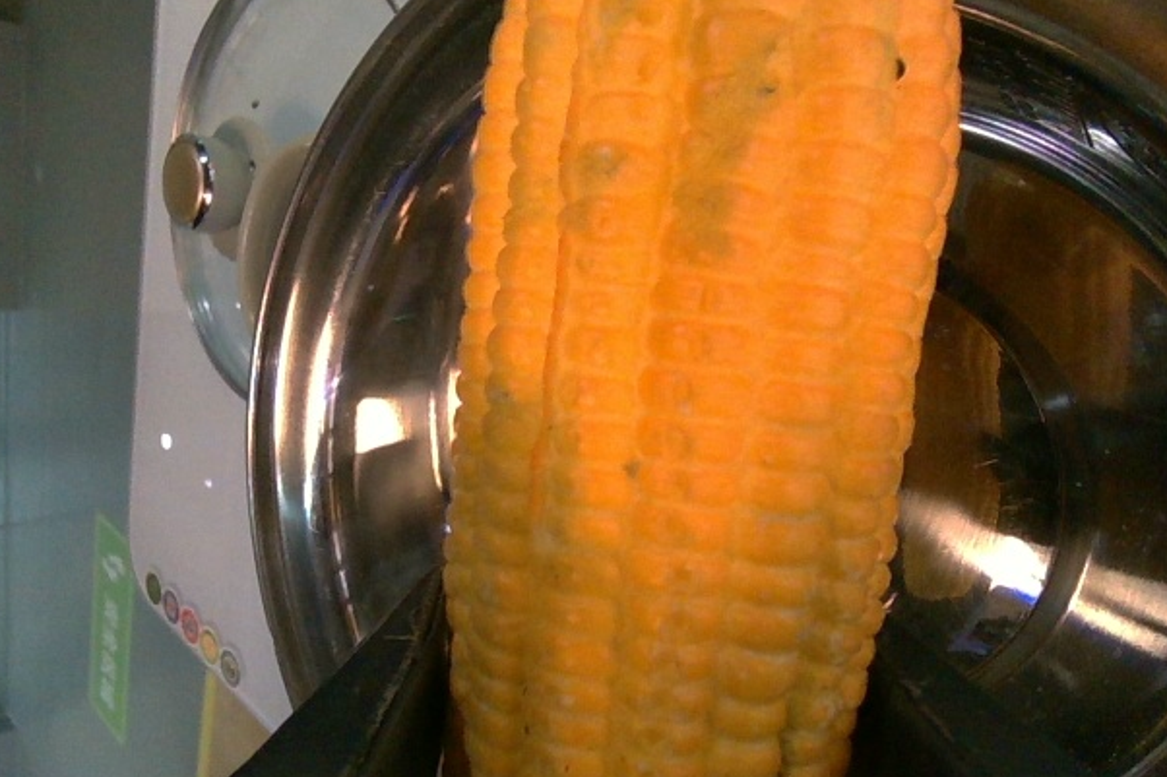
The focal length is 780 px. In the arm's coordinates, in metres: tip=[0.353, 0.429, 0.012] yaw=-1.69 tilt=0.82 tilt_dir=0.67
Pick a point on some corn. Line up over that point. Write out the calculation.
Corn: pixel (716, 175)
Going straight down, the gripper lands at: (625, 598)
Error right in the image ≈ 0.025 m
Error up in the image ≈ 0.043 m
Image right, in the arm's axes = (cos(yaw), sin(yaw)) = (cos(-1.69), sin(-1.69)) = (-0.119, -0.993)
Image up, in the arm's axes = (-sin(yaw), cos(yaw)) = (0.993, -0.119)
Move = error right × image right + error up × image up = 0.025 × (-0.119, -0.993) + 0.043 × (0.993, -0.119) = (0.040, -0.030) m
Target = tip + move = (0.353, 0.429) + (0.040, -0.030) = (0.393, 0.399) m
Length of the move = √(0.040² + (-0.030)²) = 0.050 m
Already lined up (within 0.02 m)? 0.050 ≥ 0.02, so no
